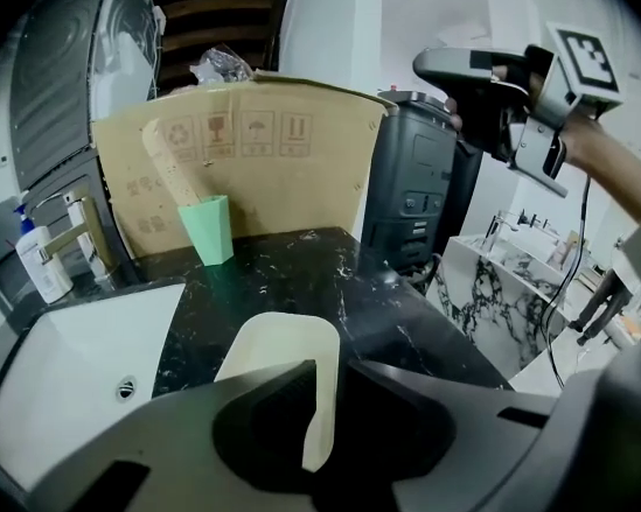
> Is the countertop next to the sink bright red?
No, the countertop is black with white marks.
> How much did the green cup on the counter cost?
I can't tell the cup's price from the photo.
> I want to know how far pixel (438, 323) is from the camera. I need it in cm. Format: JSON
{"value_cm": 15.6}
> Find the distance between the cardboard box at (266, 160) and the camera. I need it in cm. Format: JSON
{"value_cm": 27.0}
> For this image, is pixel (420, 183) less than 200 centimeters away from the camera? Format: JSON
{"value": true}
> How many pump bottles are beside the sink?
One
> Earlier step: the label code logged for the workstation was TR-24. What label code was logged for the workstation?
TR-24
